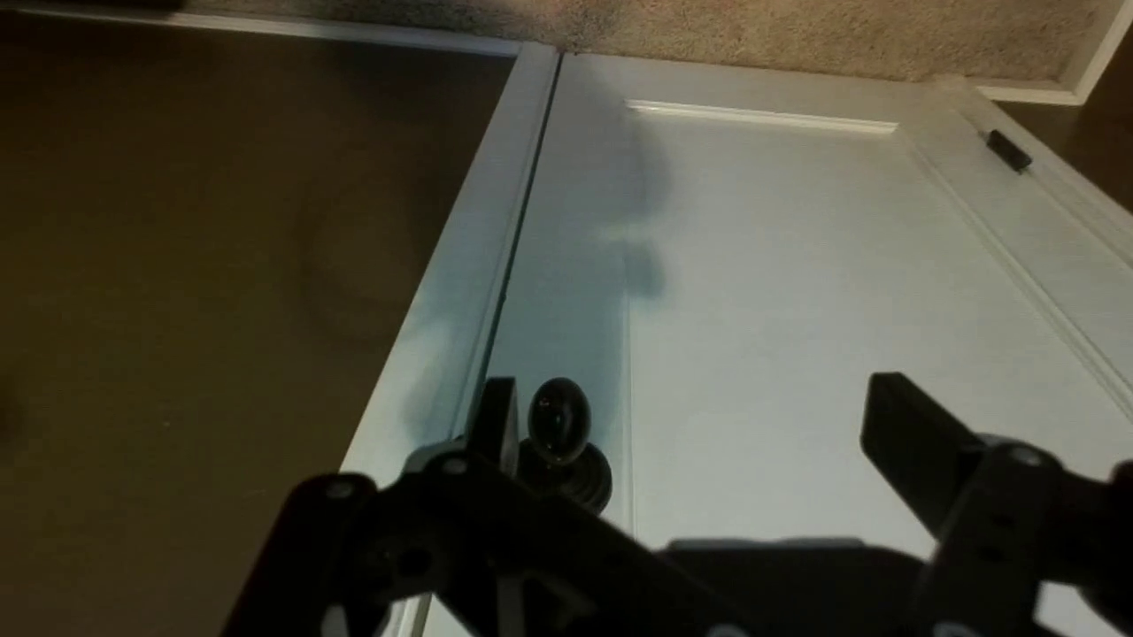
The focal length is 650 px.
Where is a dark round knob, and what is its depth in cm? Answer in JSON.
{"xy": [556, 417], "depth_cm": 34.2}
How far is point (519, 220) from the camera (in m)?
0.608
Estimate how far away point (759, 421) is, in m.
0.441
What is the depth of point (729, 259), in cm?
58.9
